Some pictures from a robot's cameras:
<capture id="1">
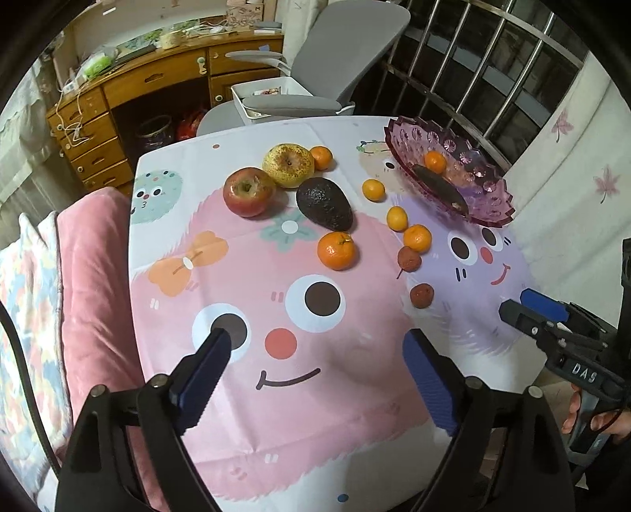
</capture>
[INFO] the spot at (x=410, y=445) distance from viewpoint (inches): 8.2
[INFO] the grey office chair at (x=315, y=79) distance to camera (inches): 24.5
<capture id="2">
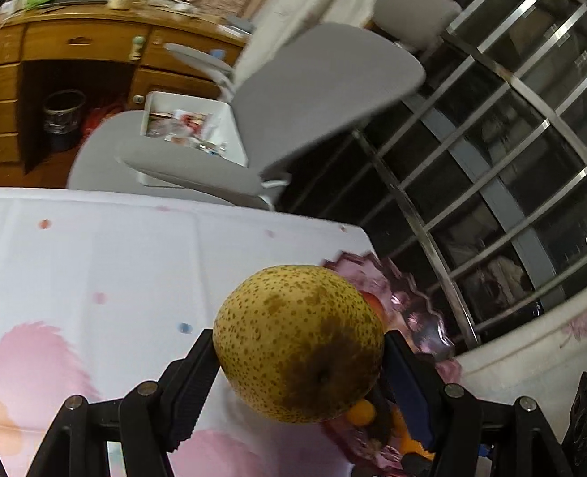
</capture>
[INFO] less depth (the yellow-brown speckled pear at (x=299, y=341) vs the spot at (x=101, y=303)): yellow-brown speckled pear at (x=299, y=341)
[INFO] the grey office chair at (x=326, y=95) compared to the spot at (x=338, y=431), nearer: spot at (x=338, y=431)
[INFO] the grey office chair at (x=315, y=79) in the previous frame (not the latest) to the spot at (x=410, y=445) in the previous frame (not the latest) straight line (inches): 36.6
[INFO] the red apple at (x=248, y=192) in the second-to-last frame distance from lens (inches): 10.6
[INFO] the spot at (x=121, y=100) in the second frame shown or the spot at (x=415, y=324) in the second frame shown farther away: spot at (x=121, y=100) in the second frame shown
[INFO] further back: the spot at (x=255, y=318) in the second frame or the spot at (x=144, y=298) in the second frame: spot at (x=144, y=298) in the second frame
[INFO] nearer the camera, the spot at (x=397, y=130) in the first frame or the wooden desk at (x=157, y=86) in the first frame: spot at (x=397, y=130) in the first frame
